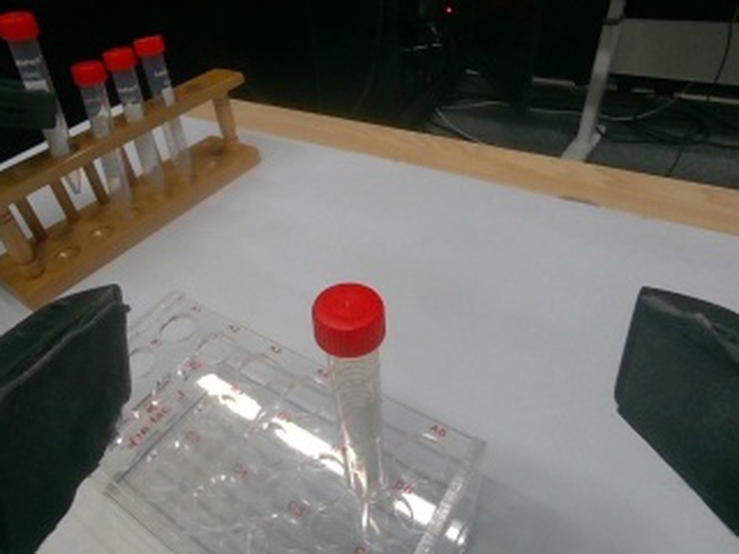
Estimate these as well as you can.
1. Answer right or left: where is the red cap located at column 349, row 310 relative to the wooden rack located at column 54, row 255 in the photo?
Right
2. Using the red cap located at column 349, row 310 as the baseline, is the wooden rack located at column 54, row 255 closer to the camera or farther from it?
Farther
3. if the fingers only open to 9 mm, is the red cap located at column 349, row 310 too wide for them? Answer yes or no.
Yes
